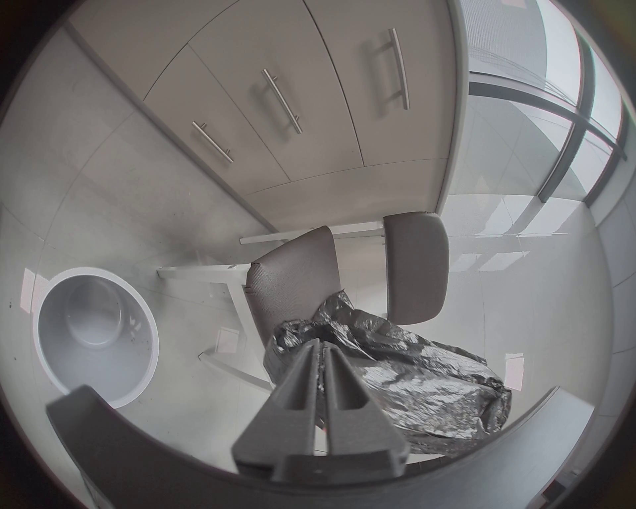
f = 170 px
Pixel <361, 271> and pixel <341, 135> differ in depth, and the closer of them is pixel <341, 135>.
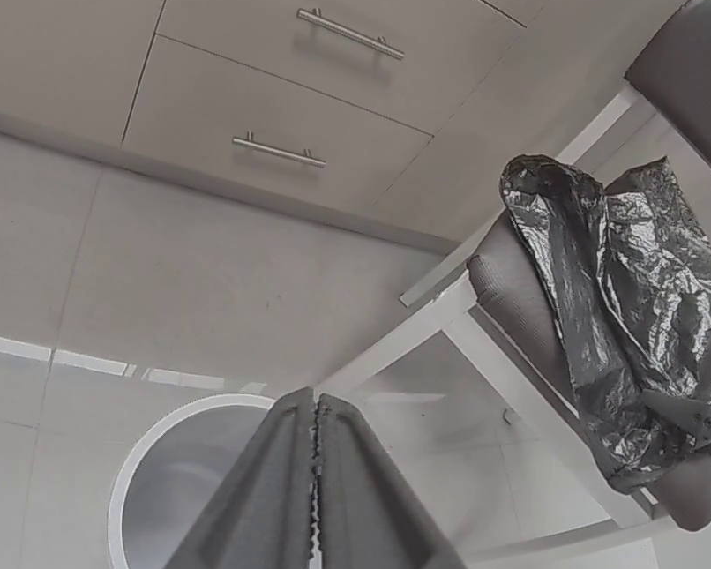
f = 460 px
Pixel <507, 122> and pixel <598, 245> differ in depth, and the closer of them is pixel <598, 245>.
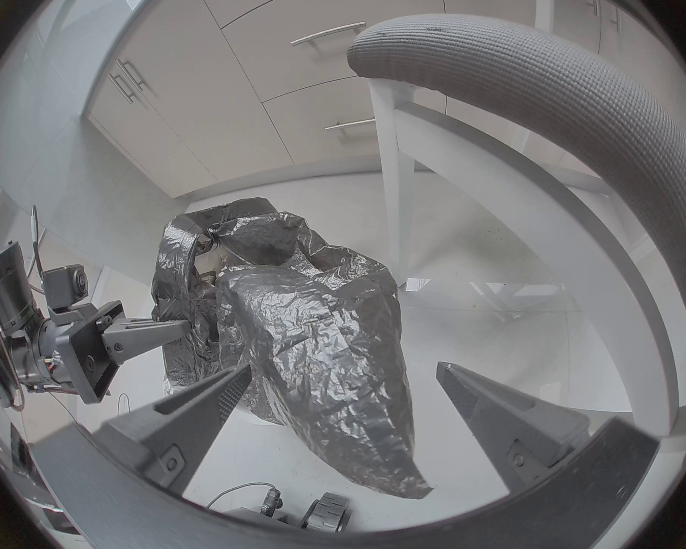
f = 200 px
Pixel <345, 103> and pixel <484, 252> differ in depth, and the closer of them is pixel <345, 103>.
